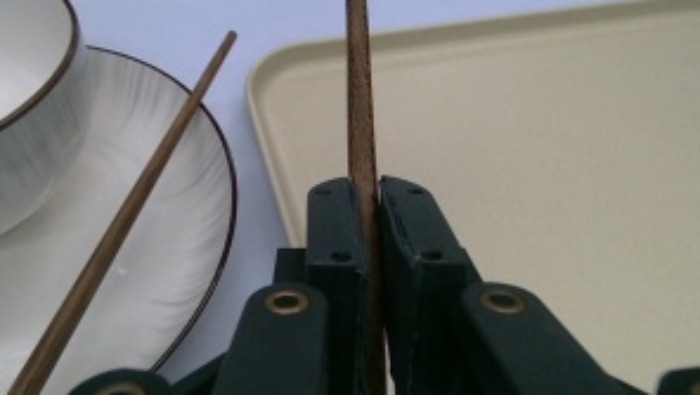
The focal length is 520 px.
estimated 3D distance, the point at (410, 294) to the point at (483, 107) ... 19.9 centimeters
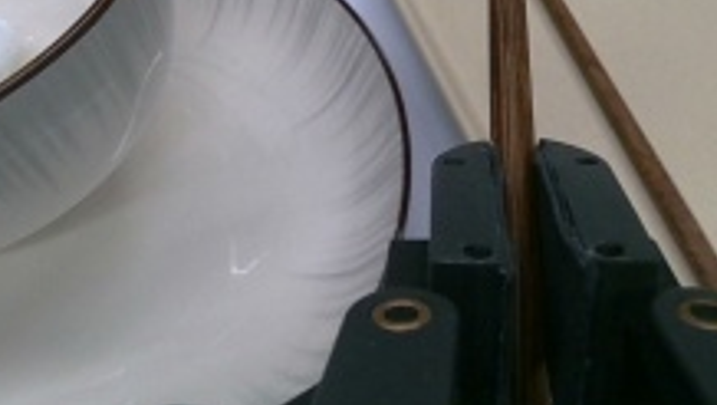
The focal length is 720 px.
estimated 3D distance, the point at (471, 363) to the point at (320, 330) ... 8.6 centimeters
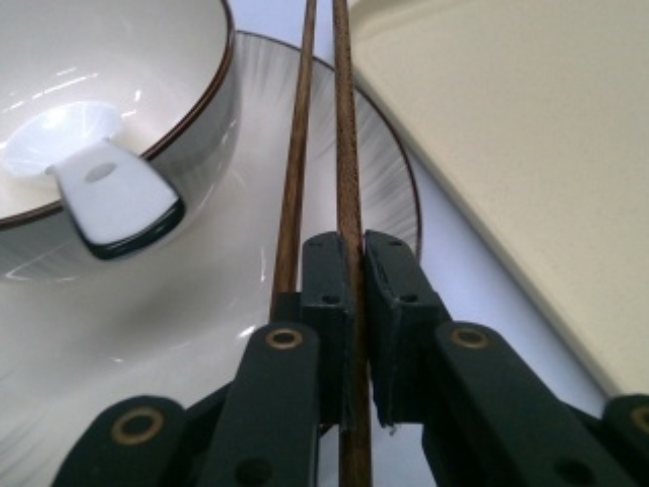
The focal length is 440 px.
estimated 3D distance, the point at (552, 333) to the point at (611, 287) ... 2.9 centimeters
